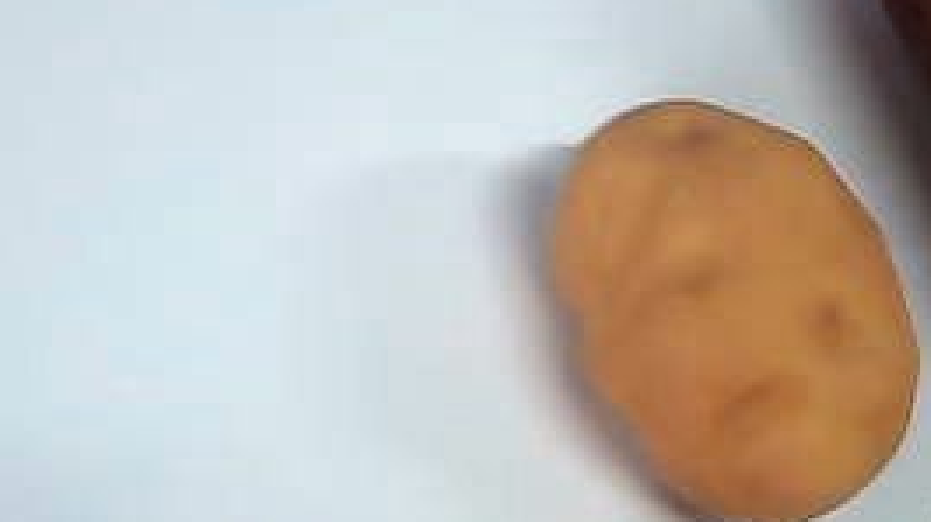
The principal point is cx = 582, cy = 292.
how far is the tan potato from the camera along each axis (x right, y down, z forward)? give three numbers in cm. (2.8, 0.0, 29.7)
